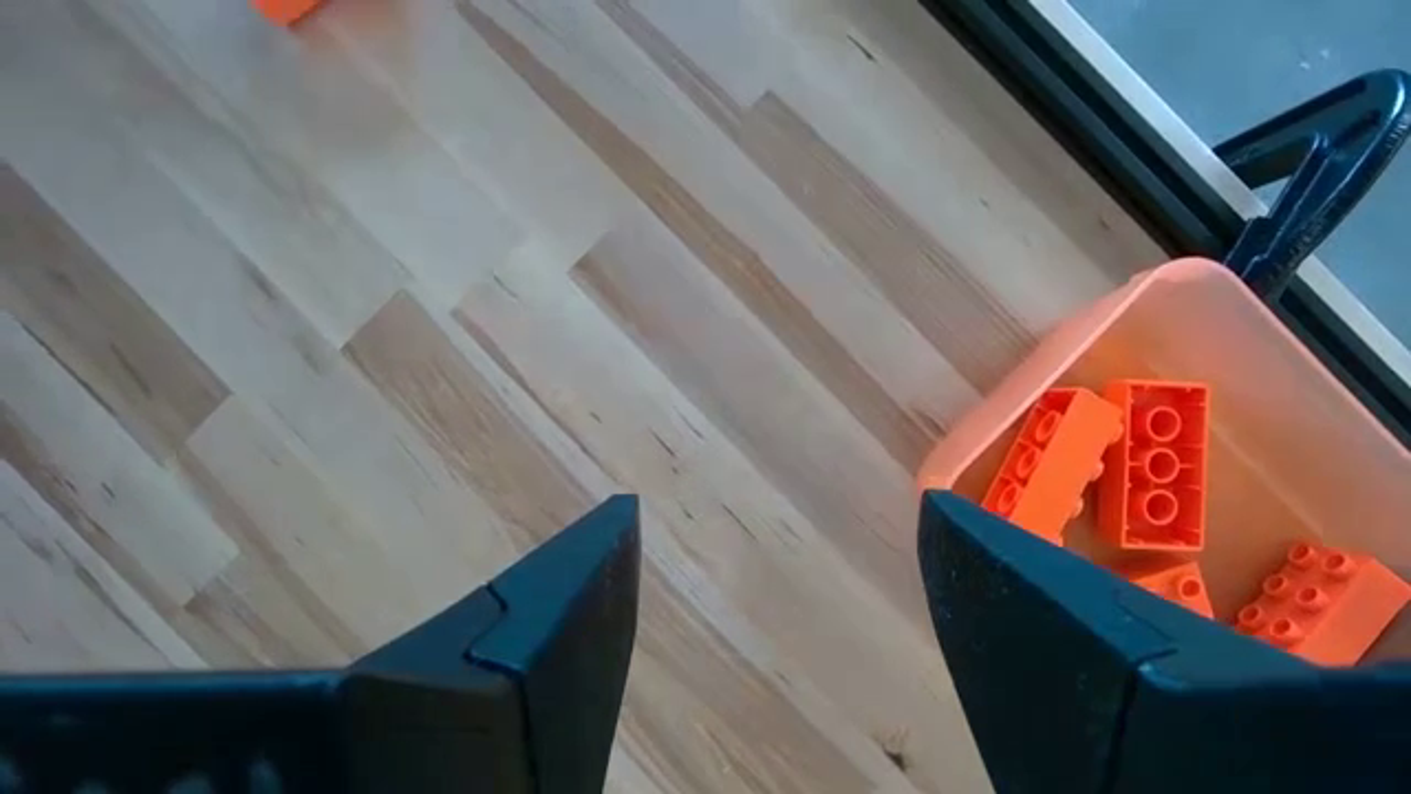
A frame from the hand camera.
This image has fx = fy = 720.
**I'd like to know the width of the studded orange plastic brick @ (x=1154, y=477).**
Approximately 3.6 centimetres

**For this image, determine the depth of the orange block @ (x=1070, y=428).**
Approximately 26.6 centimetres

**The studded orange plastic brick @ (x=1154, y=477): how long?**
Approximately 6.5 centimetres

**Need depth of the studded orange plastic brick @ (x=1154, y=477) from the camera.**
Approximately 27.7 centimetres

